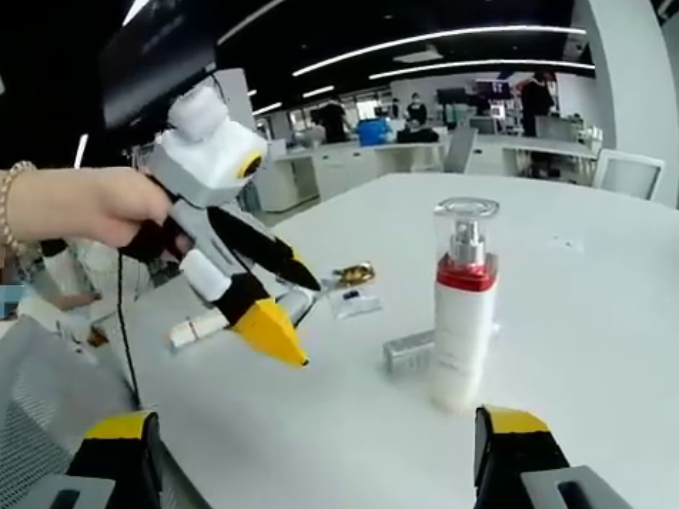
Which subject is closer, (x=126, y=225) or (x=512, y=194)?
(x=126, y=225)

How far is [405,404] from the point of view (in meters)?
0.237

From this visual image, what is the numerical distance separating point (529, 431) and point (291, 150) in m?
4.301

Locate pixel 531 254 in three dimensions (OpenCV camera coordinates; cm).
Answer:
(32.2, -0.7, 43.4)

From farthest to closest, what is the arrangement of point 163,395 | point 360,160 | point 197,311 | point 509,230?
point 360,160, point 509,230, point 197,311, point 163,395

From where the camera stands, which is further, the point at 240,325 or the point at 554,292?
the point at 554,292

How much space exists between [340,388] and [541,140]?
3.353 meters

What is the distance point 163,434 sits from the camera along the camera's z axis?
8.98 inches

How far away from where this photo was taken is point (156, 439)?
0.247 feet

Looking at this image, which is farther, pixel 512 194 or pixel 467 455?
pixel 512 194

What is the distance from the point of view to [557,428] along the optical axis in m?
0.168

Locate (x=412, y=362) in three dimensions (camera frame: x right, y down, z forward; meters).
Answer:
(0.069, 0.099, 0.261)

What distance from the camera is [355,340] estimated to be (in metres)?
0.331

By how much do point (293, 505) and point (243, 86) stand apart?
17.653 feet

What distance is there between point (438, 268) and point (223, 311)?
136 millimetres

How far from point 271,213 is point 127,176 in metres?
3.957

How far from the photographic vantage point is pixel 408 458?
0.187 meters

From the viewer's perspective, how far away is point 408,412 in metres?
0.227

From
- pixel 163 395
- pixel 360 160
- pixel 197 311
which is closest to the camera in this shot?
pixel 163 395

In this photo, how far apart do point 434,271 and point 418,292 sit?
0.214ft

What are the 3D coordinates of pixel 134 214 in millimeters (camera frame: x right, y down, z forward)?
(-140, -31, 174)

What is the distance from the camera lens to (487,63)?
14.776 feet

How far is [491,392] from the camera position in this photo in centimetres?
22.5
